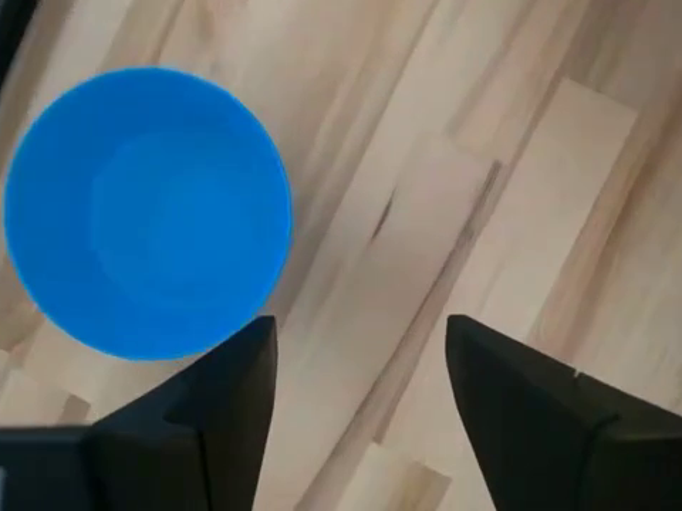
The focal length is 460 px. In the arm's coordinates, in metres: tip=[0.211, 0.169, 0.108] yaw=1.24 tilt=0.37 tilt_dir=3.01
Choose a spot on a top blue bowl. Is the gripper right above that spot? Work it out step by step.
Top blue bowl: pixel (147, 193)
Going straight down, the gripper lands at: (363, 302)
Gap right in the image ≈ -0.100 m
Gap up in the image ≈ 0.052 m
Image right, in the arm's axes = (cos(yaw), sin(yaw)) = (cos(1.24), sin(1.24)) = (0.325, 0.946)
Image up, in the arm's axes = (-sin(yaw), cos(yaw)) = (-0.946, 0.325)
Move = gap right * image right + gap up * image up = -0.100 * (0.325, 0.946) + 0.052 * (-0.946, 0.325) = (-0.082, -0.078) m
New position = tip + move = (0.211, 0.169) + (-0.082, -0.078) = (0.129, 0.091) m
Distance to move = sqrt((-0.082)^2 + (-0.078)^2) = 0.113 m
Lined up (within 0.02 m)? 0.113 >= 0.02, so no
